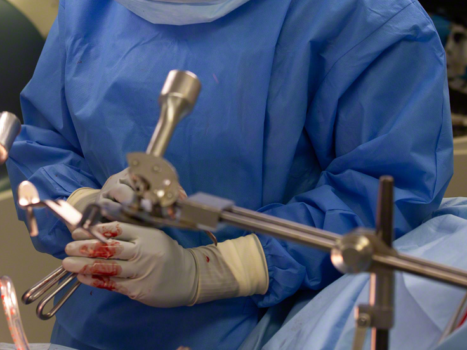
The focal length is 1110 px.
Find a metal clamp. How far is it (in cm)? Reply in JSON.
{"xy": [73, 225], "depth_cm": 128.0}
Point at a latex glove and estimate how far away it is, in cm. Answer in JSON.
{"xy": [167, 266], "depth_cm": 141.2}
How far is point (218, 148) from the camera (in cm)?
147.2
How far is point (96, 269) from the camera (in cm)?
141.9
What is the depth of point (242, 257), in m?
1.442
